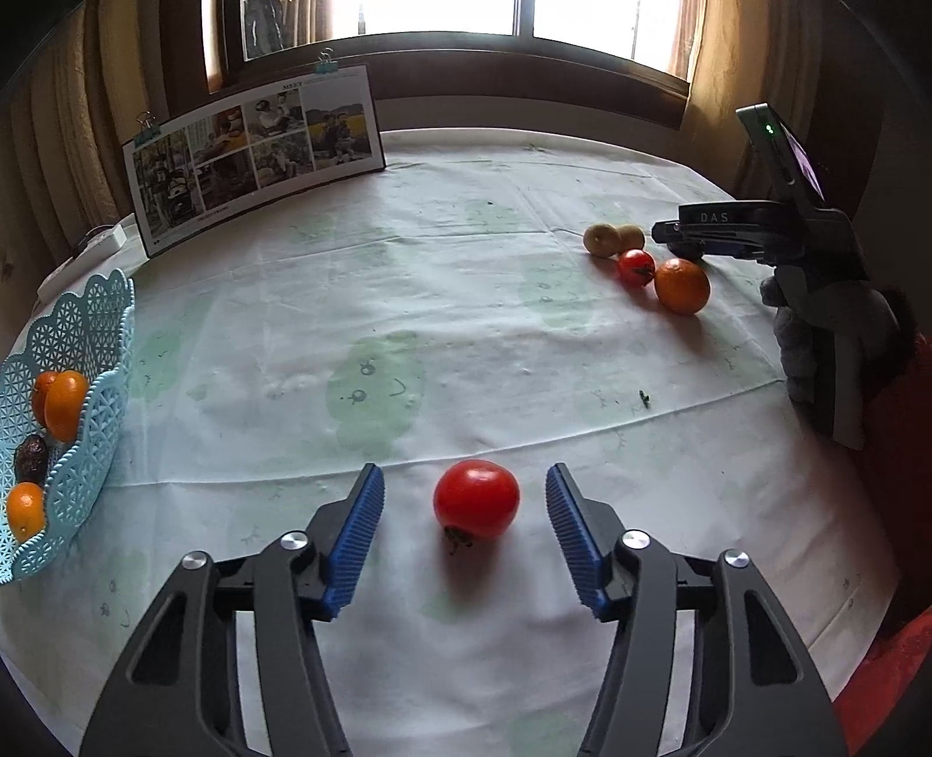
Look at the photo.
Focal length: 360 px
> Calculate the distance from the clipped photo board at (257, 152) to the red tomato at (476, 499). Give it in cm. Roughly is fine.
approx 40 centimetres
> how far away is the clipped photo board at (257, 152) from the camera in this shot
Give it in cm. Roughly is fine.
Maybe 28 centimetres.
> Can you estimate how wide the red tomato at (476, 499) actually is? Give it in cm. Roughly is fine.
About 3 centimetres across.
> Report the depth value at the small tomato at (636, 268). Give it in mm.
Estimated at 208 millimetres.
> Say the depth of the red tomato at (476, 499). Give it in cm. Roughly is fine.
Roughly 11 centimetres from the viewpoint.
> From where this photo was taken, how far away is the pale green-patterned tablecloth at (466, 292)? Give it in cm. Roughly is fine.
The pale green-patterned tablecloth at (466, 292) sits about 21 centimetres away.
